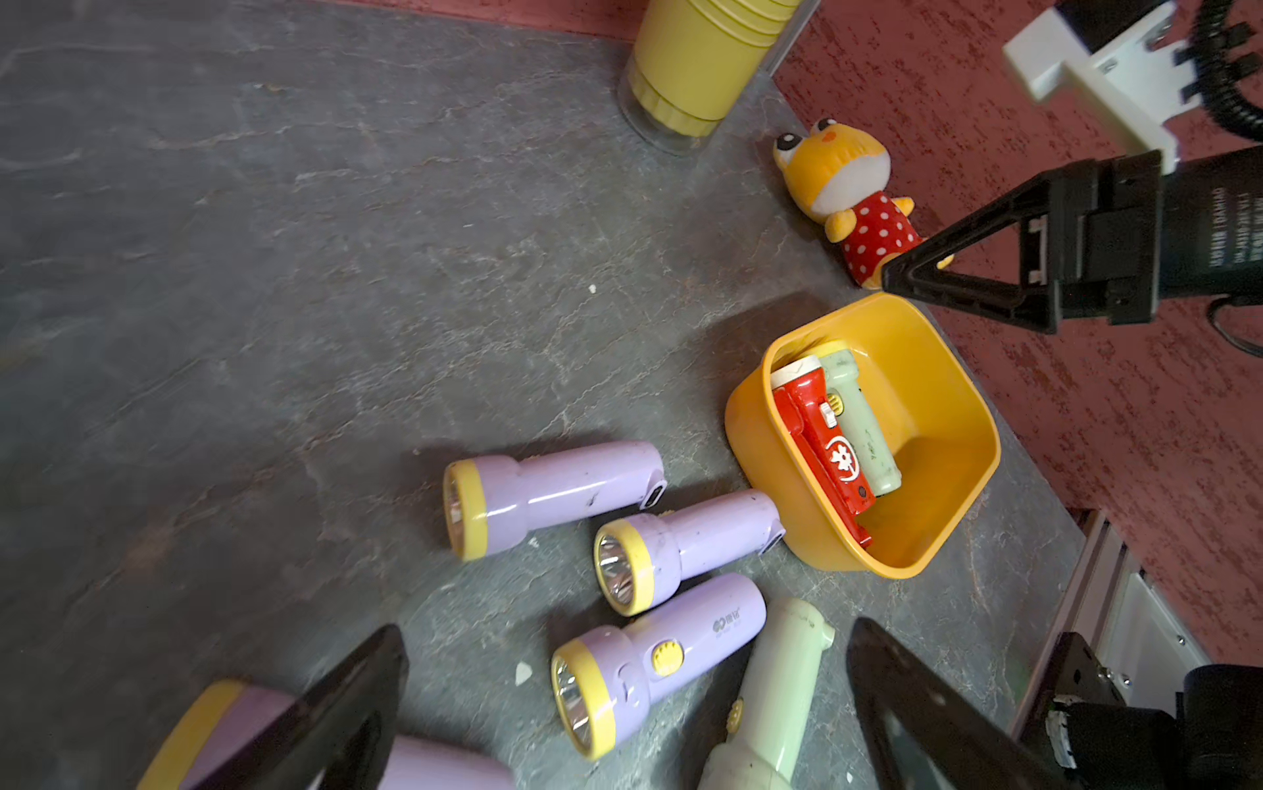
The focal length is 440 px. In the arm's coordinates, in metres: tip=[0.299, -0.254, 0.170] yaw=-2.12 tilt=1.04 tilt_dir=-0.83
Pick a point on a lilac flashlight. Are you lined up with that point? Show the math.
Lilac flashlight: at (656, 658)
Where the gripper would land if lowered straight down: (496, 651)
Gap right in the image ≈ 0.070 m
Gap up in the image ≈ -0.003 m
Image right, in the arm's axes = (cos(yaw), sin(yaw)) = (cos(-2.12), sin(-2.12)) = (-0.522, -0.853)
Image up, in the arm's axes = (-sin(yaw), cos(yaw)) = (0.853, -0.522)
Move = gap right × image right + gap up × image up = 0.070 × (-0.522, -0.853) + (-0.003) × (0.853, -0.522) = (-0.039, -0.058) m
Goal = tip + move = (0.299, -0.254) + (-0.039, -0.058) = (0.260, -0.312) m
Length of the move = √((-0.039)² + (-0.058)²) = 0.070 m
Lined up (within 0.02 m)? 0.070 ≥ 0.02, so no
